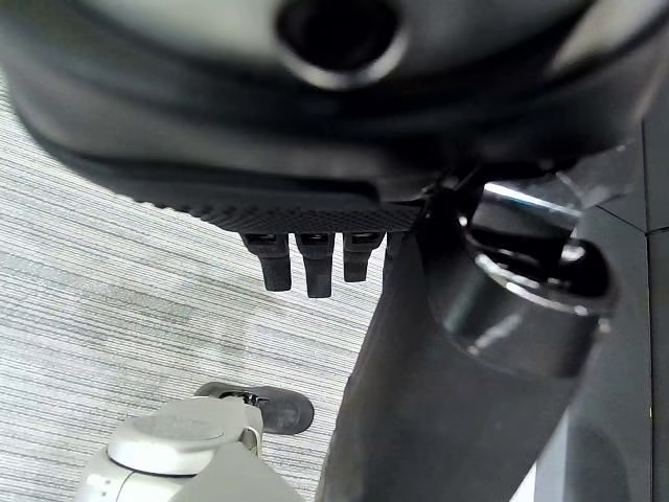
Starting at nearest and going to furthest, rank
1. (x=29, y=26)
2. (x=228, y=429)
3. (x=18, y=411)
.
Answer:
1. (x=29, y=26)
2. (x=228, y=429)
3. (x=18, y=411)

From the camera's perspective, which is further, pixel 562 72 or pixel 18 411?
pixel 18 411

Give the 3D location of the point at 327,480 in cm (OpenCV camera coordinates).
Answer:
(-0.7, 6.5, 9.6)

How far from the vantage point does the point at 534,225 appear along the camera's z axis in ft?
0.20

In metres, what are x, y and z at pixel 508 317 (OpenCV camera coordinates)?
(0.027, 0.009, 0.055)

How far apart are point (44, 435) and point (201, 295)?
273mm

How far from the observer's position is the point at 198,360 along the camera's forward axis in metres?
0.50

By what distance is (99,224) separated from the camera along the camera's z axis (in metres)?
0.47

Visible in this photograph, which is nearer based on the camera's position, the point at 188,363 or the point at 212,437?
the point at 212,437

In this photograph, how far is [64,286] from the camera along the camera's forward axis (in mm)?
452

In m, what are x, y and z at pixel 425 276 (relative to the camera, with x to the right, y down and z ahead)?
(0.015, 0.003, 0.065)

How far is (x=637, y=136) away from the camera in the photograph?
0.67 m

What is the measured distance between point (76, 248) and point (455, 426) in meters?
0.58

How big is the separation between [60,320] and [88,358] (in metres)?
0.07

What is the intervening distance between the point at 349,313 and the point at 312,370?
12.2cm

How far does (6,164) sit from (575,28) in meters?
0.66

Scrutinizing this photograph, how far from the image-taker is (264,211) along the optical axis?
8.0cm

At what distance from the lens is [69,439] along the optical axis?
439 mm

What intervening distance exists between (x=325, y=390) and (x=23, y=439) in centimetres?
42.9

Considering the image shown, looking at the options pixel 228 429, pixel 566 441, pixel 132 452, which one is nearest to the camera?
pixel 132 452

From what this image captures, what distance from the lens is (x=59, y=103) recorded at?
0.05 m

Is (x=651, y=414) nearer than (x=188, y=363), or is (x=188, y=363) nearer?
(x=188, y=363)

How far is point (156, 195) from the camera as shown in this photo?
0.223 ft
